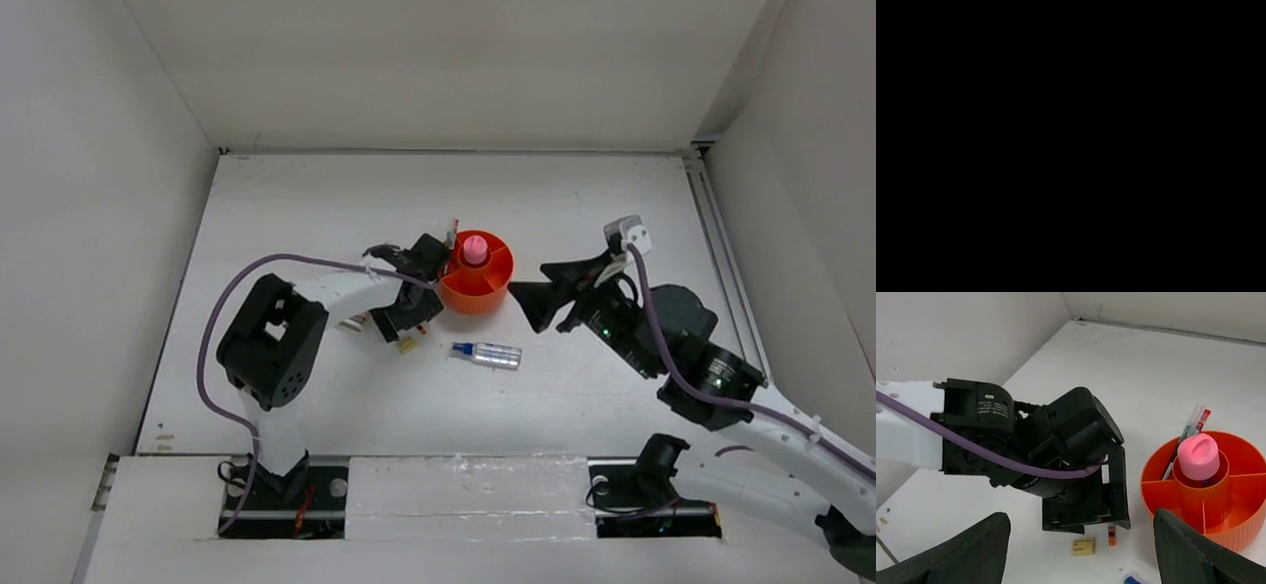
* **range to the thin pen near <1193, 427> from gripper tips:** 12.7 inches
